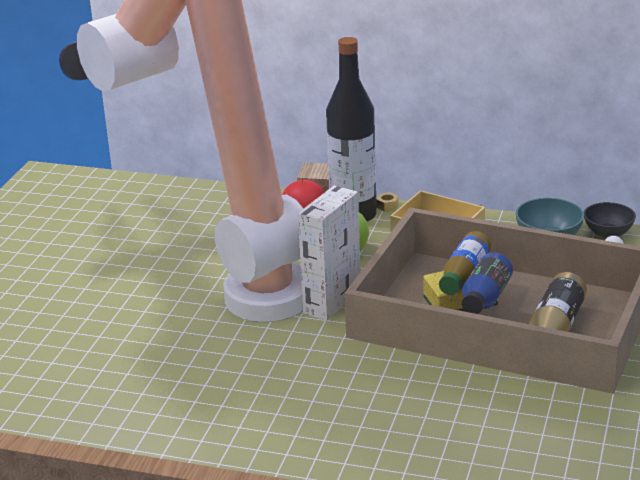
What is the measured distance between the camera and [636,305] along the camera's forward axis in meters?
1.882

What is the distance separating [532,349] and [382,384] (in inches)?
8.06

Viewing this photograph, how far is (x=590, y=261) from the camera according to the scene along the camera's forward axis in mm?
2037

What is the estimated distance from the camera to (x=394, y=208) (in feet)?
7.478

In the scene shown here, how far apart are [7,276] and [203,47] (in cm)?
52.4

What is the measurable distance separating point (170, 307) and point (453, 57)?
790 mm

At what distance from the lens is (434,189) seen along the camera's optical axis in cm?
267.5

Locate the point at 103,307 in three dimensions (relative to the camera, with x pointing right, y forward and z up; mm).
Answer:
(-320, 2062, -100)

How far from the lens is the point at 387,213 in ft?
7.460

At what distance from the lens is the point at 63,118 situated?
164.45 inches

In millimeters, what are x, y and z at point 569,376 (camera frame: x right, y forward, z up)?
(330, 1844, -180)

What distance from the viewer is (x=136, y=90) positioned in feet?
9.049

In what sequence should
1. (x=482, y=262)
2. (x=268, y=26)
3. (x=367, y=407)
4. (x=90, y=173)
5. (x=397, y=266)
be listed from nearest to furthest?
(x=367, y=407) → (x=482, y=262) → (x=397, y=266) → (x=90, y=173) → (x=268, y=26)

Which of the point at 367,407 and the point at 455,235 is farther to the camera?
the point at 455,235

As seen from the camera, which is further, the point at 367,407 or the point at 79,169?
the point at 79,169

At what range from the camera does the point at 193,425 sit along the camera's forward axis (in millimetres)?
1807

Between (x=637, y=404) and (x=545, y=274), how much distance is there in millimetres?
325
